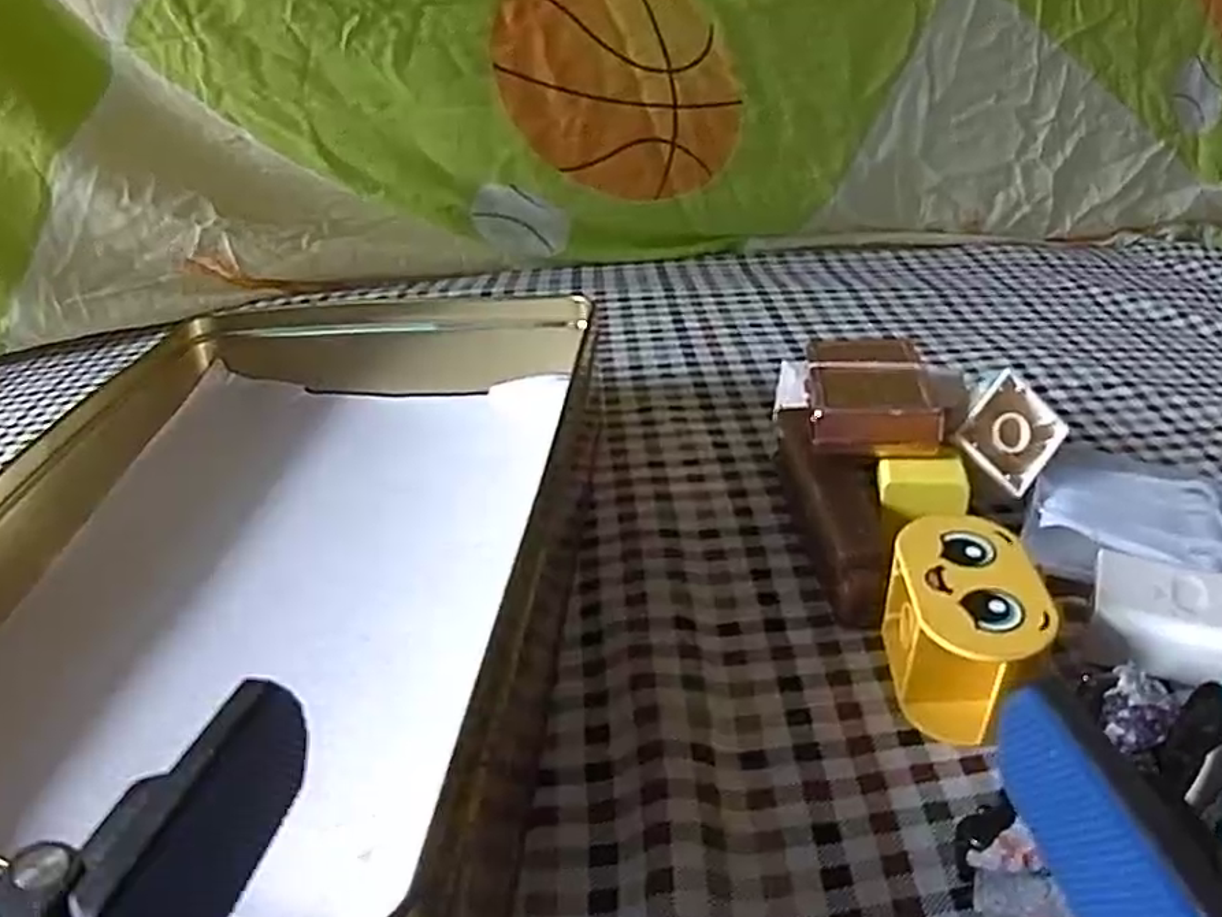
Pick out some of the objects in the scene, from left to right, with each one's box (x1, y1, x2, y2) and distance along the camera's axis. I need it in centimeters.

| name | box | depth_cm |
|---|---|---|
| brown toy block | [776, 409, 889, 630] | 24.9 |
| small yellow block | [877, 454, 970, 538] | 25.4 |
| yellow smiley toy block | [883, 516, 1059, 747] | 19.0 |

